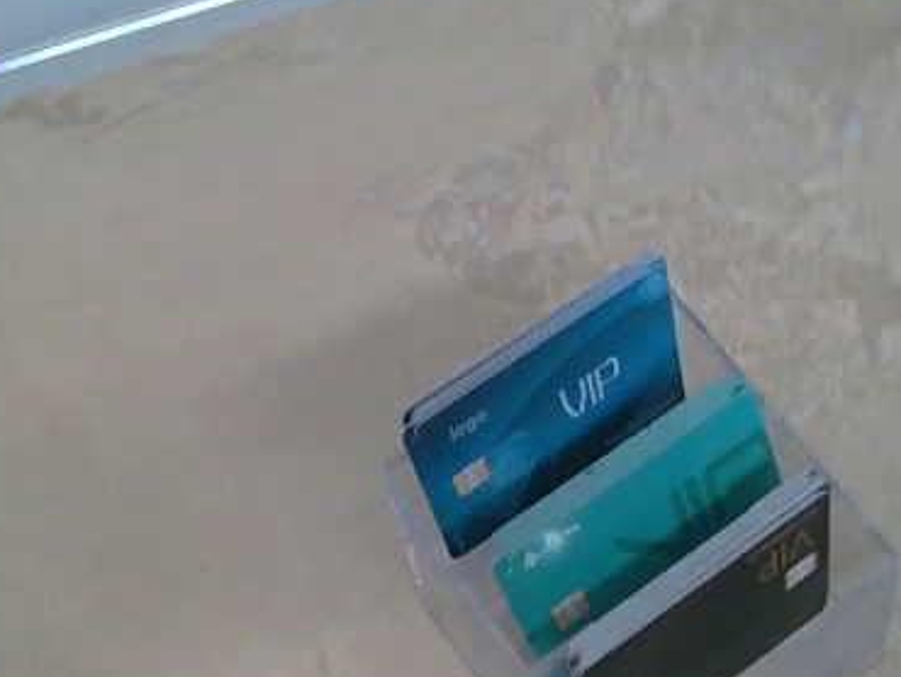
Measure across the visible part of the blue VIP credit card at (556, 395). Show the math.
Actual span ≈ 8.9 cm
Endpoints: (423, 490), (672, 314)
Apparent span = √((672 - 423)² + (490 - 314)²) = 305 px
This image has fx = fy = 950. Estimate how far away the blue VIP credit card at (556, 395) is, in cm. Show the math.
Distance = focal length · actual span / apparent span = 950 · 8.9 / 305 = 27.7 cm
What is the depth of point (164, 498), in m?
0.34
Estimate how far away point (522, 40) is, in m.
0.41
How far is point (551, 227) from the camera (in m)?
0.37
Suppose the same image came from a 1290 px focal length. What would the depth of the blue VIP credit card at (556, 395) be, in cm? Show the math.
Distance = focal length · actual span / apparent span = 1290 · 8.9 / 305 = 37.6 cm
